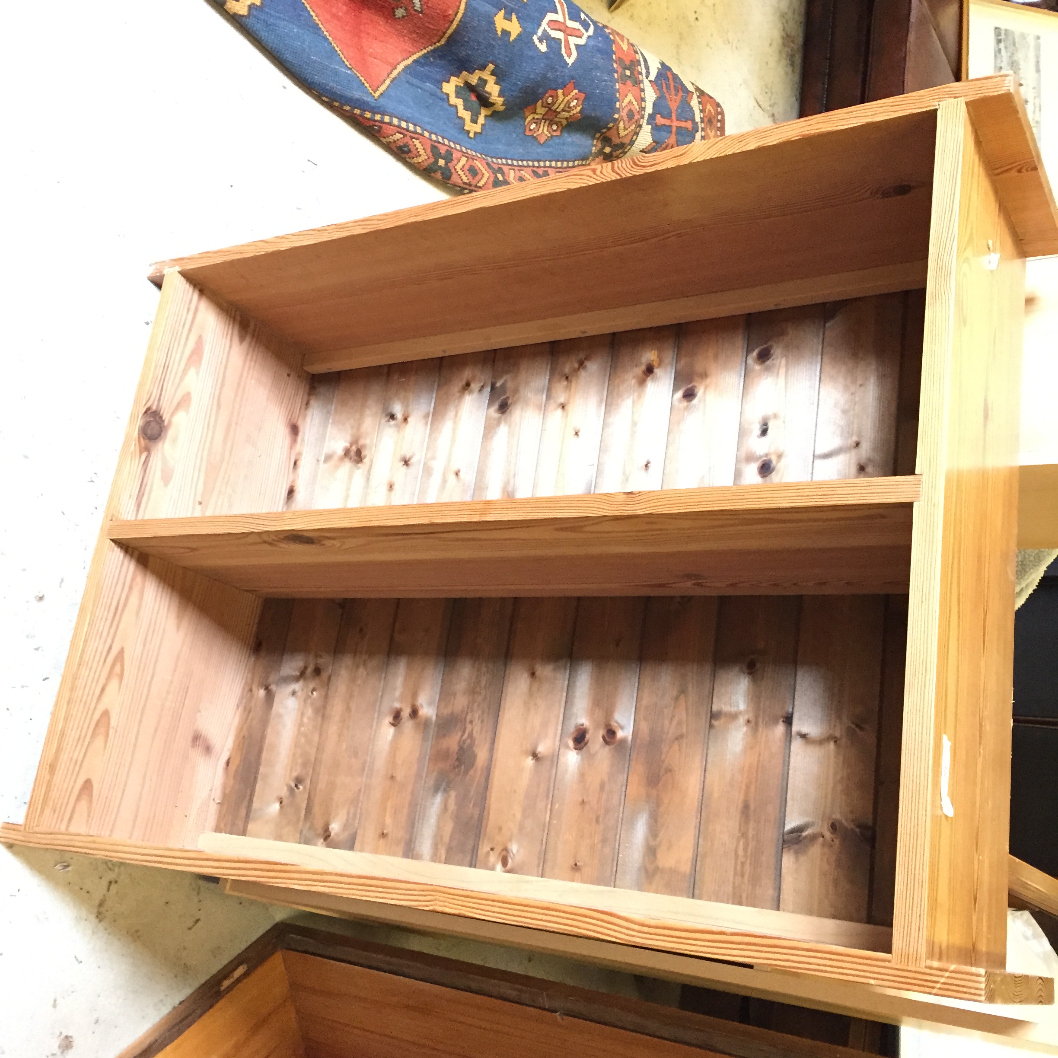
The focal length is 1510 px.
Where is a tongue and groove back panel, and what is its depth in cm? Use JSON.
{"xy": [603, 677], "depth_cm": 173.6}
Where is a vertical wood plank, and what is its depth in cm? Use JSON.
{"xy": [963, 569], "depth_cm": 136.3}
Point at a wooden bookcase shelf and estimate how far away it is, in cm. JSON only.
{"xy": [565, 546], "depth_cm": 156.4}
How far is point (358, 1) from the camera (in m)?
2.072
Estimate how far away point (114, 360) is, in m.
1.851
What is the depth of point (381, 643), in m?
1.906
